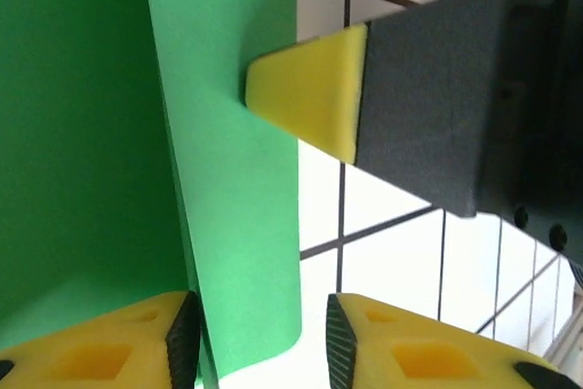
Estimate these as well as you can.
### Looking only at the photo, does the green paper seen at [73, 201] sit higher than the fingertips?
yes

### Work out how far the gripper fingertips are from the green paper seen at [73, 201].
approx 0.050 meters

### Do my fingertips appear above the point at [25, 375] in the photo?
yes

